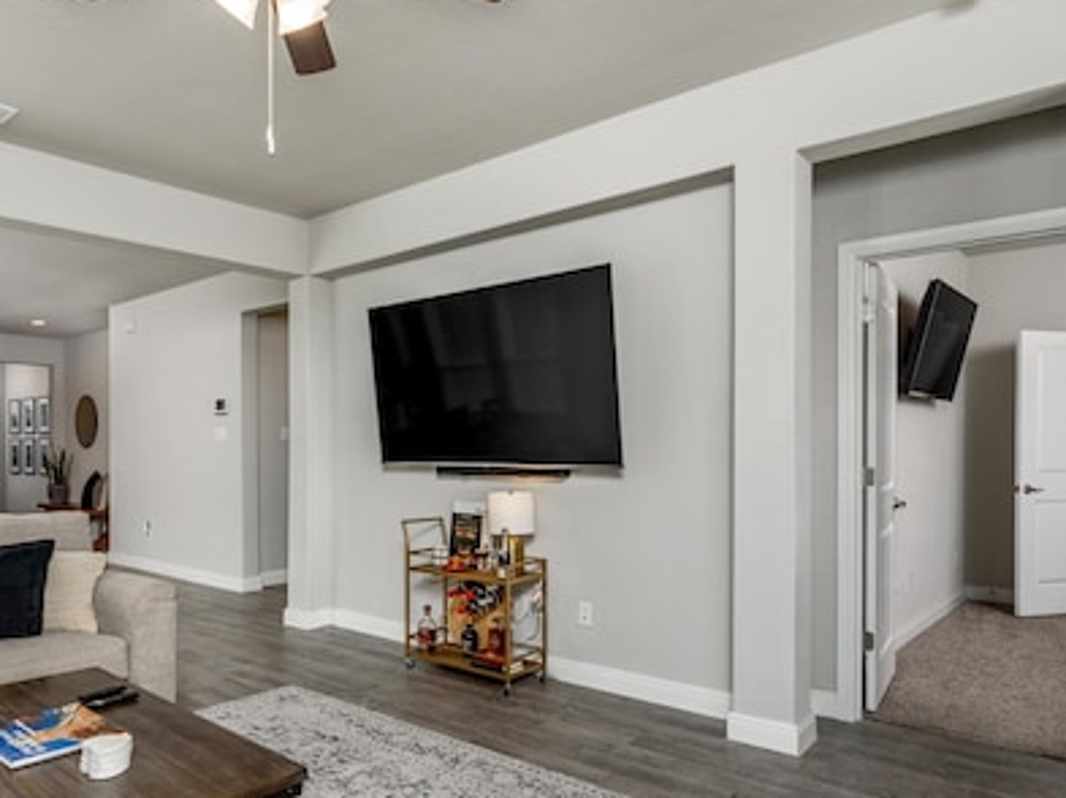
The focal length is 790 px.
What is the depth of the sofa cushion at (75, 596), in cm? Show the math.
Edge pixels: (75, 550), (75, 632)
Actual size across the line of sight ≈ 35.6 cm
Size in the image = 632 - 550 = 82 px
Distance = focal length × actual size / size in the image = 790 × 35.6 / 82 = 343.0 cm
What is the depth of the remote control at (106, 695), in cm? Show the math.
Edge pixels: (80, 705), (135, 689)
Actual size across the line of sight ≈ 17.6 cm
Size in the image = √((135 - 80)² + (705 - 689)²) = 57 px
Distance = focal length × actual size / size in the image = 790 × 17.6 / 57 = 243.9 cm
